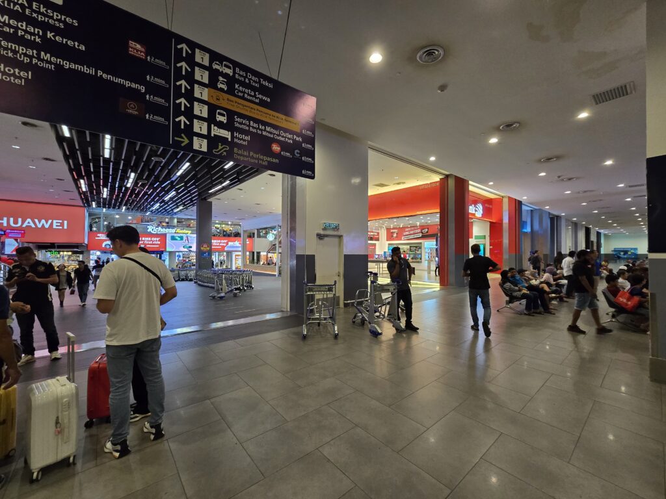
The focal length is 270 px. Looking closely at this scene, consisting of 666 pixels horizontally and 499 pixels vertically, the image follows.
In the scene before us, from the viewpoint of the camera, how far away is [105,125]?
244cm

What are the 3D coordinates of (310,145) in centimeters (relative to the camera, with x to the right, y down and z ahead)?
(-33, -152, 394)

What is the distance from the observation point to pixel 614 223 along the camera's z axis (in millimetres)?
27281

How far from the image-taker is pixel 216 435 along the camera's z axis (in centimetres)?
216

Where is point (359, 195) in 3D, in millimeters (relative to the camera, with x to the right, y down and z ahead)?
(764, -1537, 7672)

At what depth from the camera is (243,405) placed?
2.59m

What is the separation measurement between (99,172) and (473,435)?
45.6 ft

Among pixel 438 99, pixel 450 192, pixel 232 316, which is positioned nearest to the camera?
pixel 438 99

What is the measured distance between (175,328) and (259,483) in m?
4.53

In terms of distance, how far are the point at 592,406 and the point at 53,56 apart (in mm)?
5678

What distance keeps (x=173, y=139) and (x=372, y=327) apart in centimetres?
405

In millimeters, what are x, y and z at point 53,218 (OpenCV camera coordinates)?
(-15733, -1736, 15227)

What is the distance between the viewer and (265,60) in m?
4.27

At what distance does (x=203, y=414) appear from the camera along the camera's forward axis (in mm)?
2447

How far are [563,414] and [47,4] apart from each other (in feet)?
18.4

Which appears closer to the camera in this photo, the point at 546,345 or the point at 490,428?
the point at 490,428

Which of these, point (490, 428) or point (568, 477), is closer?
point (568, 477)

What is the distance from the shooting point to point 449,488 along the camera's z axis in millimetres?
1658

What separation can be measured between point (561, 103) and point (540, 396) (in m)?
5.75

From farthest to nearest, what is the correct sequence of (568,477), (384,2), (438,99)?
(438,99) → (384,2) → (568,477)

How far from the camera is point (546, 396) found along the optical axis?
2.73m

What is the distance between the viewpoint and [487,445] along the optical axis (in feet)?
6.67

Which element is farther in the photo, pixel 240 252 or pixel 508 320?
pixel 240 252
